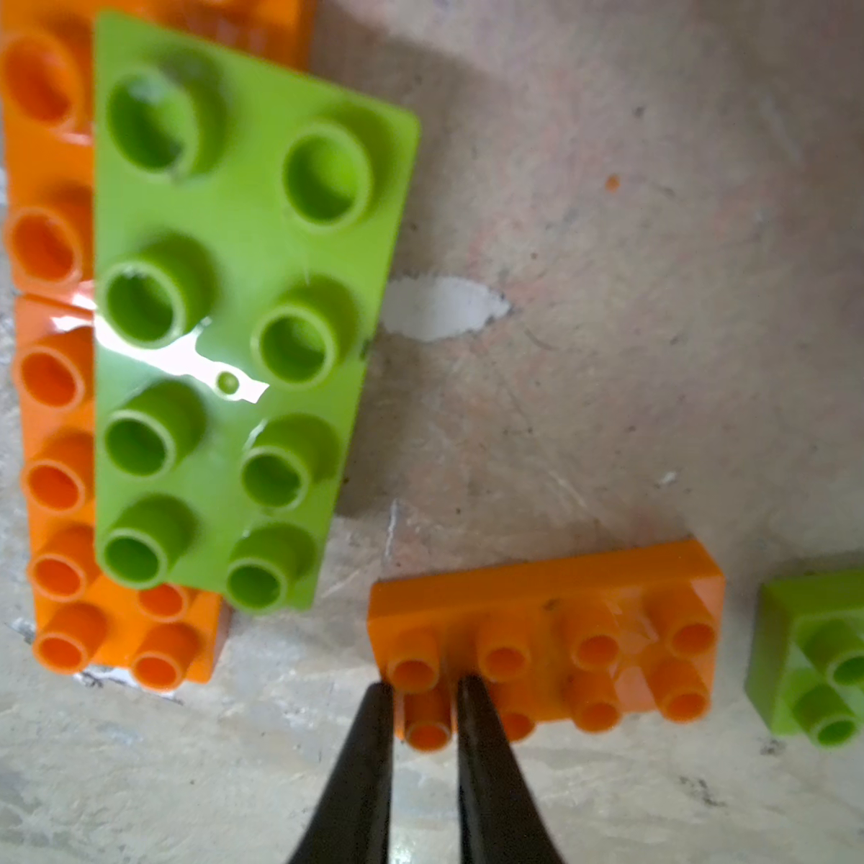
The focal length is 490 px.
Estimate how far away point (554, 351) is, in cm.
7.8
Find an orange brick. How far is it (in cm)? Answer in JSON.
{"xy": [584, 637], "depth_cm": 8.4}
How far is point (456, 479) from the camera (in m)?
0.09
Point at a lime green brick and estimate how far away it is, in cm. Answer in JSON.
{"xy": [253, 166], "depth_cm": 5.0}
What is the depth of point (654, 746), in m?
0.12
